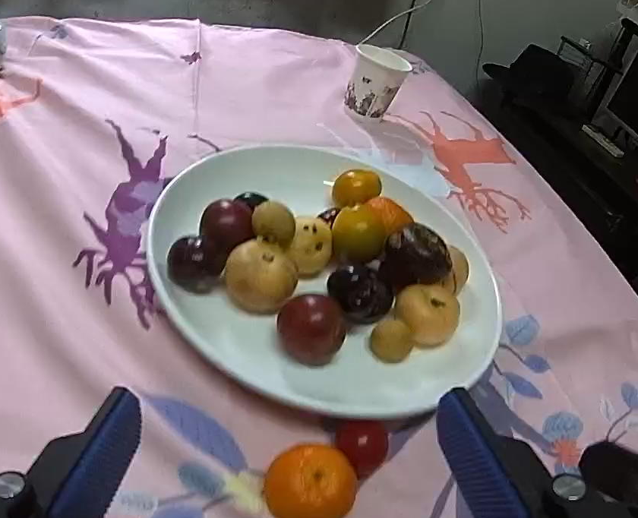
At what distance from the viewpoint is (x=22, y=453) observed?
18.9cm

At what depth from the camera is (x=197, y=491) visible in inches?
8.09

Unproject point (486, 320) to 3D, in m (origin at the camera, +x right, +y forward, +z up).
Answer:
(0.122, 0.322, -0.044)

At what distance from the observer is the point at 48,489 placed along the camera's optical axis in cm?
6.8

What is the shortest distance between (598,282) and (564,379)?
0.522ft

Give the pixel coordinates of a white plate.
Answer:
(227, 333)

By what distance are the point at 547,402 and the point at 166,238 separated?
299 millimetres

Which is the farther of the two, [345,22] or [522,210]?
[345,22]

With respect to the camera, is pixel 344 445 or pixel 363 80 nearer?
pixel 344 445

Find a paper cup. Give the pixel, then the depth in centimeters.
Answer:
(377,83), 51.8 centimeters

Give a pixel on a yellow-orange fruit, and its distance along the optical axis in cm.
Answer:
[357, 185], 37.9 cm

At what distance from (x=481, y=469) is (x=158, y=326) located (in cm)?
21.8

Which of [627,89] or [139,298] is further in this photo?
[627,89]

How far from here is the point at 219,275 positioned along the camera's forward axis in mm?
307

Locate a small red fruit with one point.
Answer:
(361, 445)

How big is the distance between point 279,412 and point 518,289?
0.823ft

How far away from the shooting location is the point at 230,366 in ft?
0.752

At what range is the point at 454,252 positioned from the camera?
1.134 feet

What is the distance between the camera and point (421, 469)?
251 mm

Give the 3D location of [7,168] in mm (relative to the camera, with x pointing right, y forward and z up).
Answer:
(-264, 330, 80)

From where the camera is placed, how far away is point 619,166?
1.000 metres
